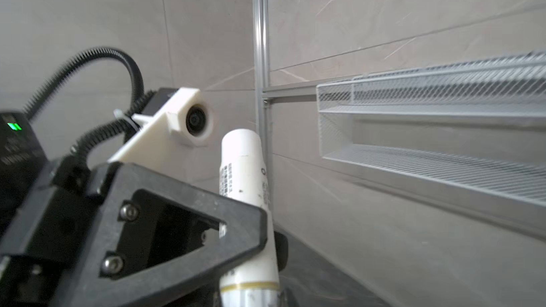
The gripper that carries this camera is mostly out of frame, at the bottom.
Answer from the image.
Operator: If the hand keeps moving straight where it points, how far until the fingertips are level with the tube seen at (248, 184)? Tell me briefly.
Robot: Roughly 1.1 inches.
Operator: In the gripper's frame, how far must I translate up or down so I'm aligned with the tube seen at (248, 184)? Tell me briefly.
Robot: It's 1.4 inches up in the gripper's frame.
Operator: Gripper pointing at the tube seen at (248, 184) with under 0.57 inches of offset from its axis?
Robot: No
